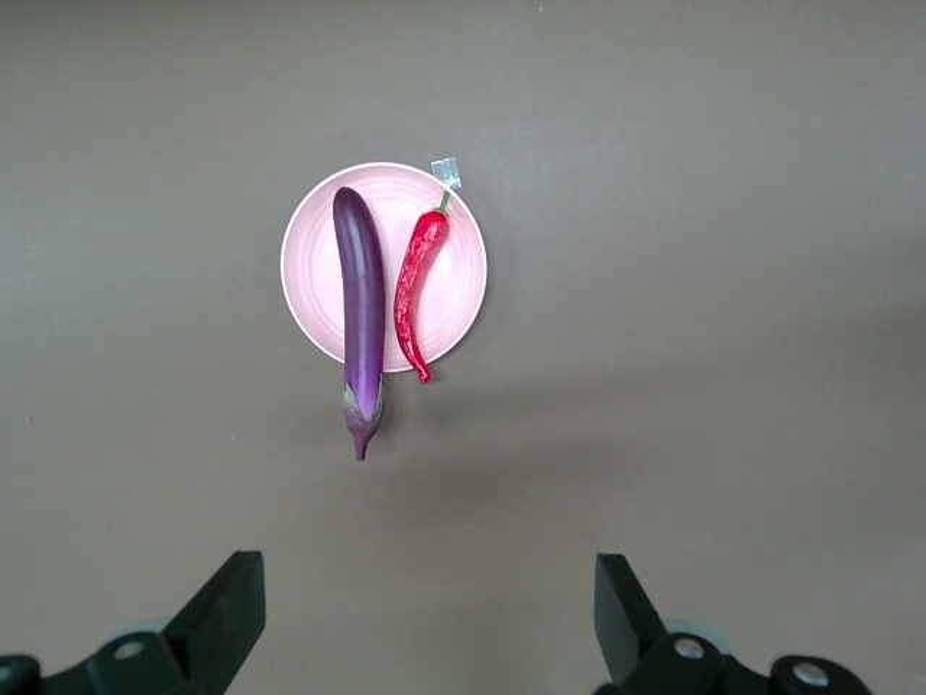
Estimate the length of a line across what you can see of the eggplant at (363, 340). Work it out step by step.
Real size ≈ 23.3 cm
Edges: (355, 189), (369, 441)
Size in the image = √((369 − 355)² + (441 − 189)²) = 252 px
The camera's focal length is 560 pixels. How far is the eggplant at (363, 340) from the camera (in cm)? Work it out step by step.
Depth = focal length × real size / size in the image = 560 × 23.3 / 252 = 51.8 cm
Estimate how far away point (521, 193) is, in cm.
54.1
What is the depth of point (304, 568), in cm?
60.7
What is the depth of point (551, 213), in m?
0.542
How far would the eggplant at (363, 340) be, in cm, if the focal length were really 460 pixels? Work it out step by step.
Depth = focal length × real size / size in the image = 460 × 23.3 / 252 = 42.5 cm
